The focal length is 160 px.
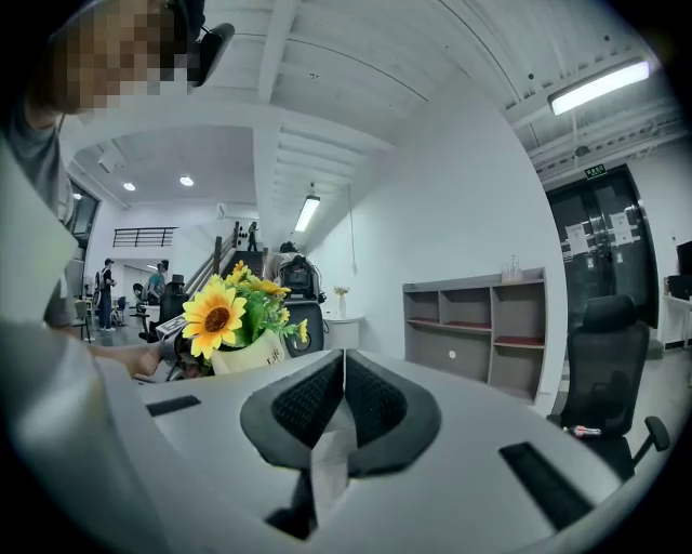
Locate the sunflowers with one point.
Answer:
(233,315)

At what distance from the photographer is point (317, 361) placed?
0.088 metres

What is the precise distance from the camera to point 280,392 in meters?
0.058

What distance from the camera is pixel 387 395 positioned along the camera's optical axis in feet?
0.219

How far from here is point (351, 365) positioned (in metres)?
0.095

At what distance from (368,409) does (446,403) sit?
0.155ft

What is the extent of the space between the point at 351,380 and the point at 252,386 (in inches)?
2.40

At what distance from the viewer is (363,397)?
0.083 metres

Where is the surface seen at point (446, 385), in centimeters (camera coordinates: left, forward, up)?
(-4.6, 6.1, -5.1)

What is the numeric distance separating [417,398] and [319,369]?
52 mm

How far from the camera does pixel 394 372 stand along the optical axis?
7.5 cm

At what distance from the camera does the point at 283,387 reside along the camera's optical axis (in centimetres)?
6.1

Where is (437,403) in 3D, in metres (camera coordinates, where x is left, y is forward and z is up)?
(-0.036, 0.051, -0.052)

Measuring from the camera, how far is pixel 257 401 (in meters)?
0.050
